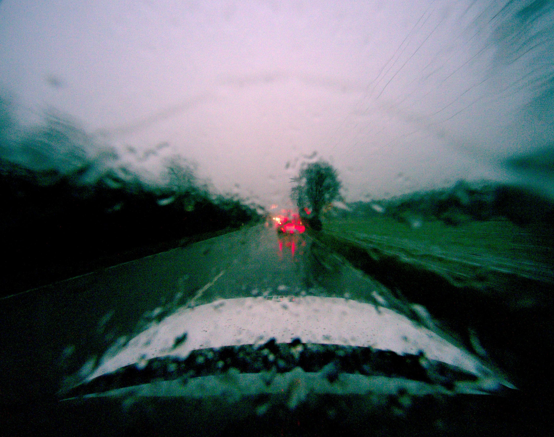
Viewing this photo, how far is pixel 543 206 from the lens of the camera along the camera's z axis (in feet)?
12.0

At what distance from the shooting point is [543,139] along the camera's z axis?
3.71m

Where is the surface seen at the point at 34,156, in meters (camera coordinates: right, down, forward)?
(-10.49, -2.57, 8.83)

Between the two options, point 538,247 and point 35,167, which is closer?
point 538,247

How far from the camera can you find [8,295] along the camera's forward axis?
169 inches

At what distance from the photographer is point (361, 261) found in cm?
705

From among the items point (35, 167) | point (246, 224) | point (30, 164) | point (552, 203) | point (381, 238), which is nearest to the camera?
point (552, 203)

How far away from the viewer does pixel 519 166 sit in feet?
14.4

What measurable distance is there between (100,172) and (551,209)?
17.8 m

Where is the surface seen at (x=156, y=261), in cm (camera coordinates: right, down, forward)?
(-452, 160, 755)

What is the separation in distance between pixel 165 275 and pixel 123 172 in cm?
1348

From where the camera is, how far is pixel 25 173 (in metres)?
8.36

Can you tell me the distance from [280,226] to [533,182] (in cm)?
1563

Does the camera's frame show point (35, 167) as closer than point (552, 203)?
No

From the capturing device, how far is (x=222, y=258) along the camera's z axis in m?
7.96

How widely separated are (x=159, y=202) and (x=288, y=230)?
1137cm

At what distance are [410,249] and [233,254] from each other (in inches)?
666

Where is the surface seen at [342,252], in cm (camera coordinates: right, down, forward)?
(270, 152, 903)

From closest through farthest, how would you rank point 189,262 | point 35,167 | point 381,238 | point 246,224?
point 189,262 < point 35,167 < point 381,238 < point 246,224

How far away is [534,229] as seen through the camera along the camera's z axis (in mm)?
3692

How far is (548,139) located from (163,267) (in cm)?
954

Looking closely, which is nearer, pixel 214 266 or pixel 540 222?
pixel 540 222

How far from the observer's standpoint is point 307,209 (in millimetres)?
15678
